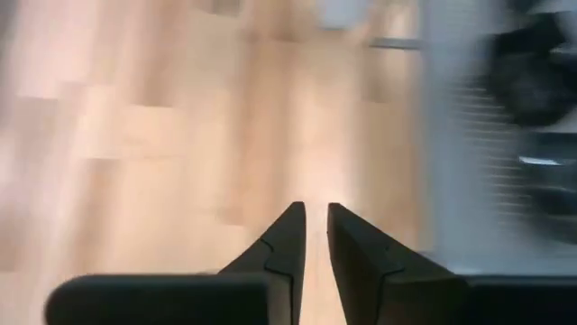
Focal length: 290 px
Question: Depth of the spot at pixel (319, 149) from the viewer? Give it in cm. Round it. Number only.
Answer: 39

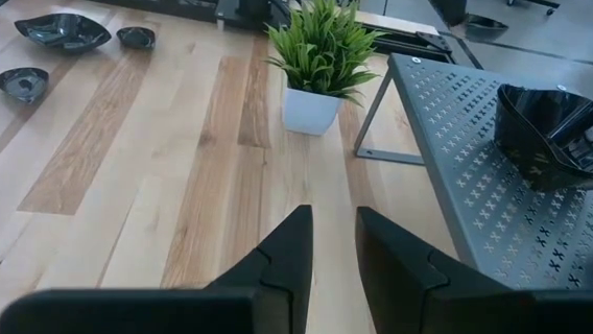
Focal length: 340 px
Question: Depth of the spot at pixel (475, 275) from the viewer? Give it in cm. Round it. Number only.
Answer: 6

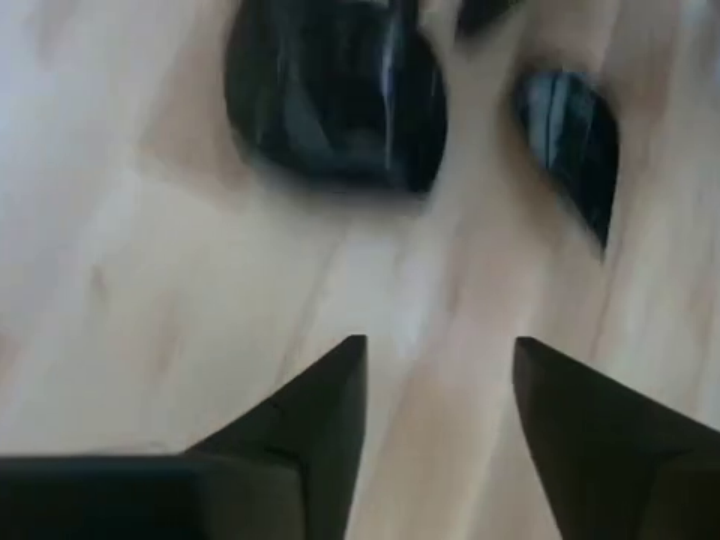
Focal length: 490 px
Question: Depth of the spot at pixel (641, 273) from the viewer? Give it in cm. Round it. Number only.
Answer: 21

